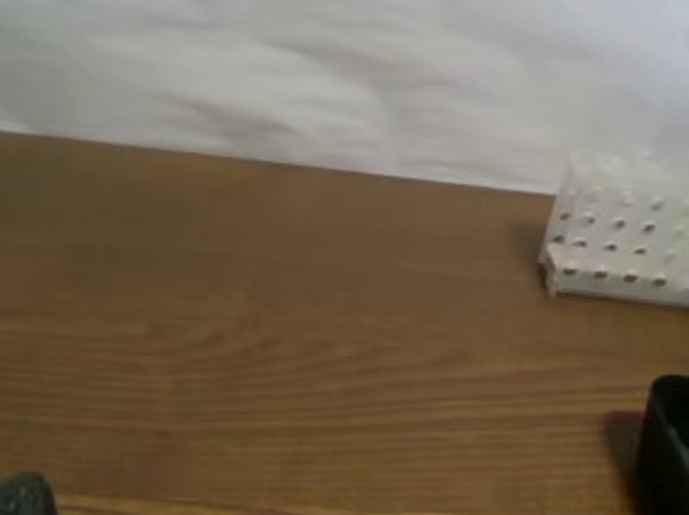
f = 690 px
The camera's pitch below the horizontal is 30°.
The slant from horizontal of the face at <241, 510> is 0°.
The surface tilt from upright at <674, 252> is 2°.
